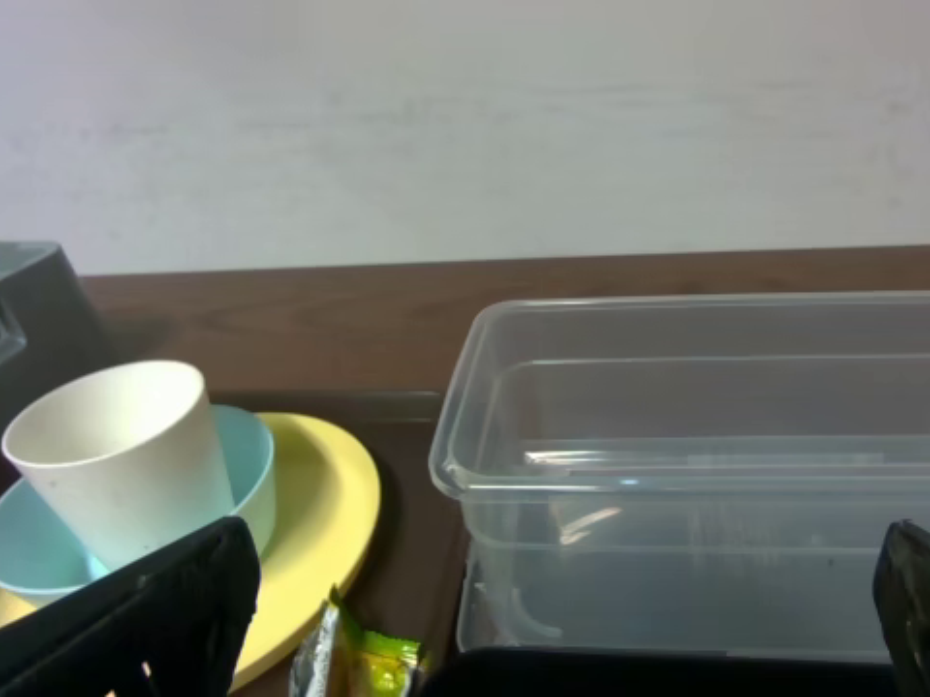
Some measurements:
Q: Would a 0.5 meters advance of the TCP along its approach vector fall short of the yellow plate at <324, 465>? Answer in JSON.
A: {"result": false}
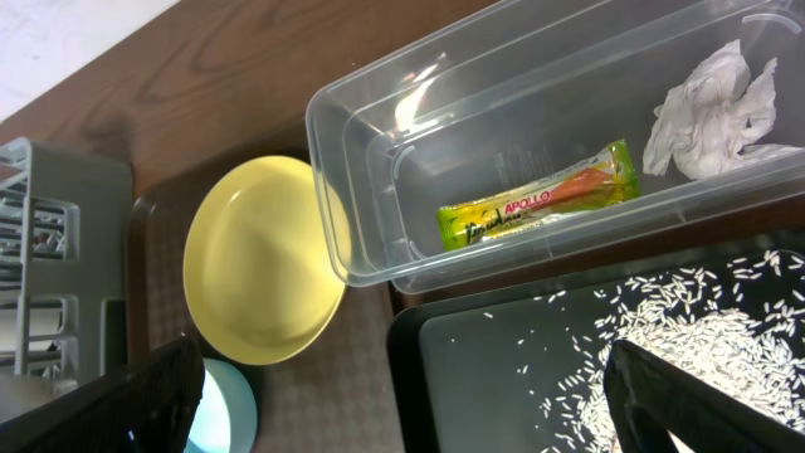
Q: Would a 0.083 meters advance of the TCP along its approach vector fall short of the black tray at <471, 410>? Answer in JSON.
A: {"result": true}
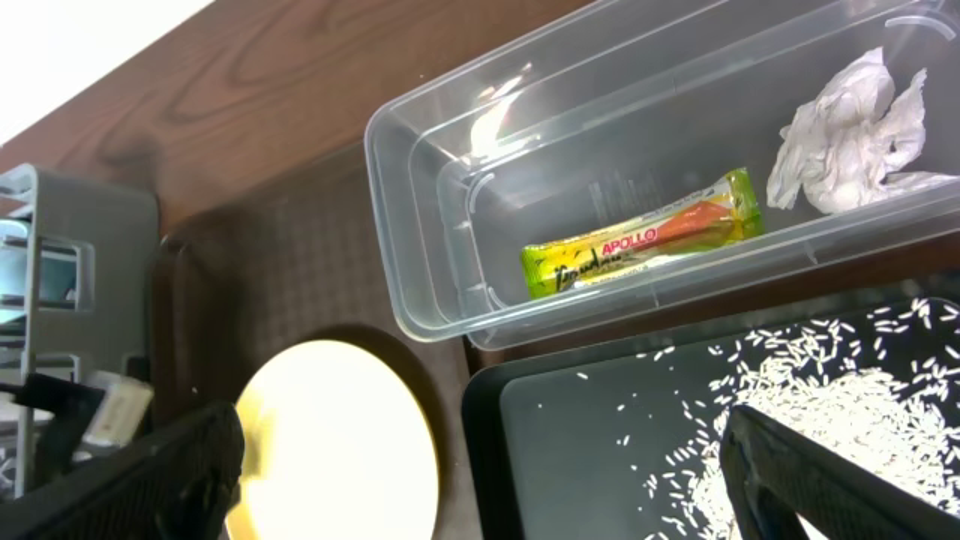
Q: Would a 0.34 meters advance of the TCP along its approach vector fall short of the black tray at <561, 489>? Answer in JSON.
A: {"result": false}
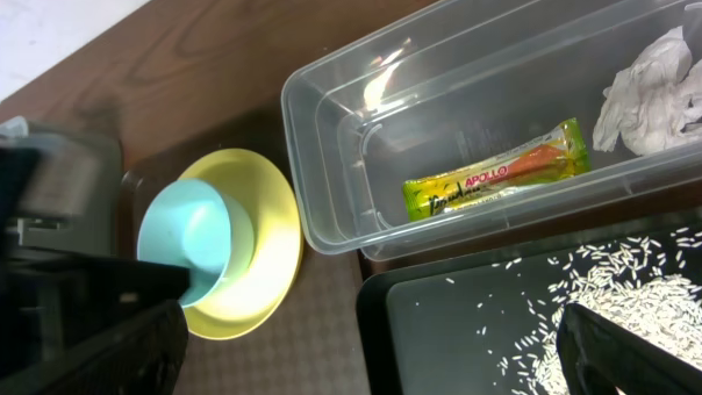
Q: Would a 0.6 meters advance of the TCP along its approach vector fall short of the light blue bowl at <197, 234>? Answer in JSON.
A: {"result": false}
